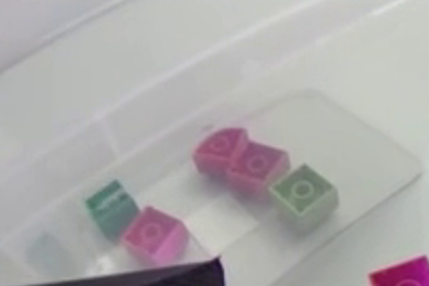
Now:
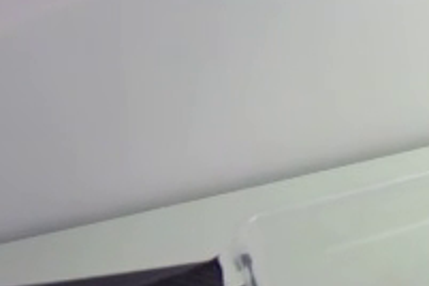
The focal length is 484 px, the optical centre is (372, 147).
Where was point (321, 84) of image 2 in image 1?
out of view
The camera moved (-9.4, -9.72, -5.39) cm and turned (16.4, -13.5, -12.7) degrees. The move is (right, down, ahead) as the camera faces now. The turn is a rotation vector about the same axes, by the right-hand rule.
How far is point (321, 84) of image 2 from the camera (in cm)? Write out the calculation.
Same point in image 1: out of view, so can't triangulate
Depth by eye ≈ 66.1 cm
